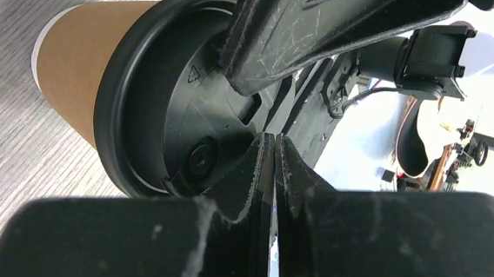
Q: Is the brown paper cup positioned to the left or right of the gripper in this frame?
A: left
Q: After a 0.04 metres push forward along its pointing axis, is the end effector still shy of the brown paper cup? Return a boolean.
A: false
